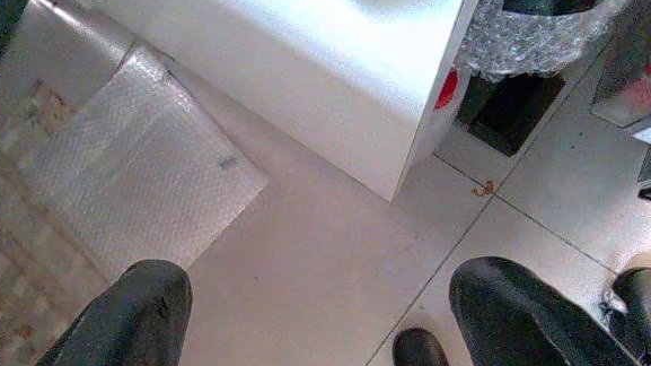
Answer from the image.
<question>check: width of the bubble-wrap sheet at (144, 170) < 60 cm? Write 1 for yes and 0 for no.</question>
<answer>1</answer>
